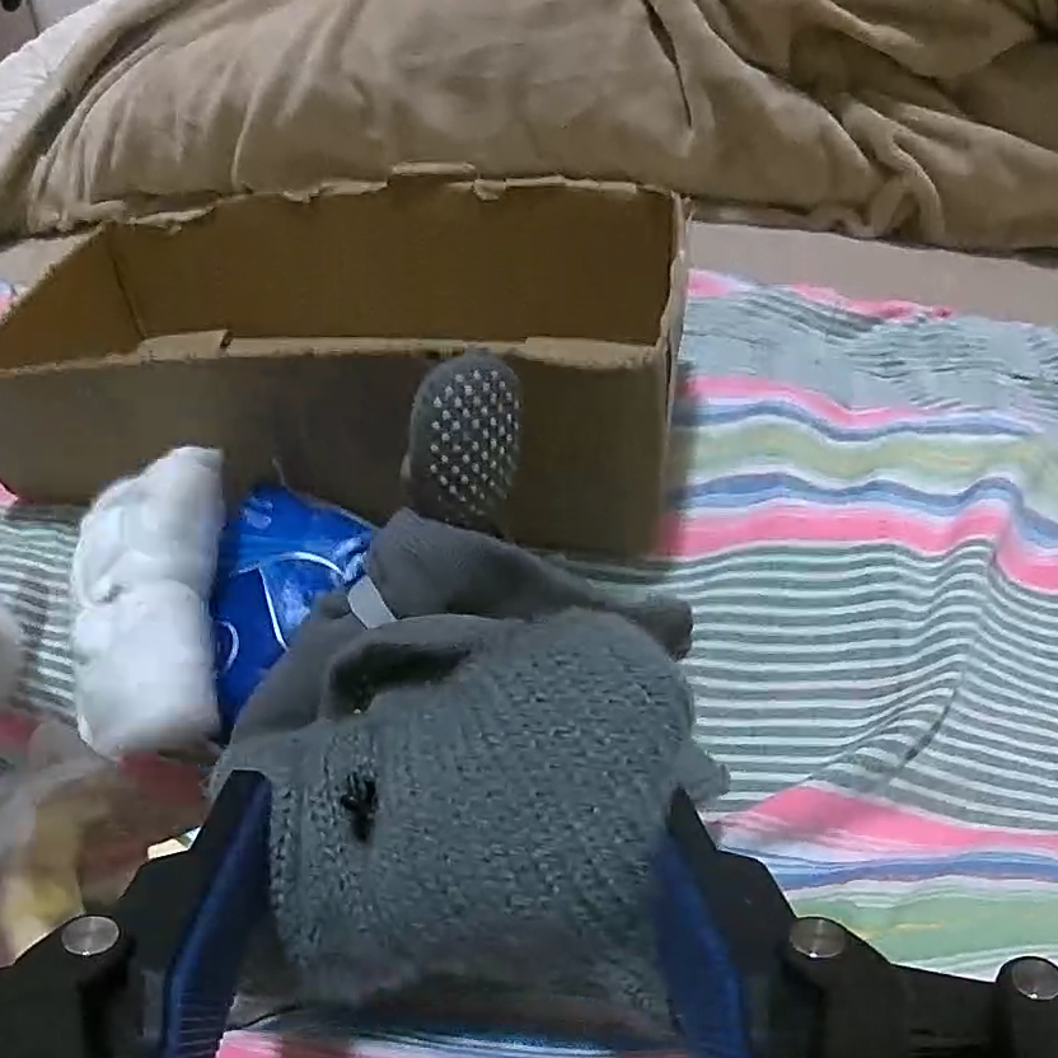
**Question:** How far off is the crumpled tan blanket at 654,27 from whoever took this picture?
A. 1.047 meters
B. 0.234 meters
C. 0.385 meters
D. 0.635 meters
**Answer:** C. 0.385 meters

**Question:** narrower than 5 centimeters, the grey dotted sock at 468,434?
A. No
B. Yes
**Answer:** B. Yes

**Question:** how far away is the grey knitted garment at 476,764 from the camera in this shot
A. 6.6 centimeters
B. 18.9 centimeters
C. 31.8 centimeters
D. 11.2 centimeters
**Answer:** D. 11.2 centimeters

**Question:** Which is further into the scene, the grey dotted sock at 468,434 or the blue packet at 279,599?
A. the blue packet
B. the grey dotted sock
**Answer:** A. the blue packet

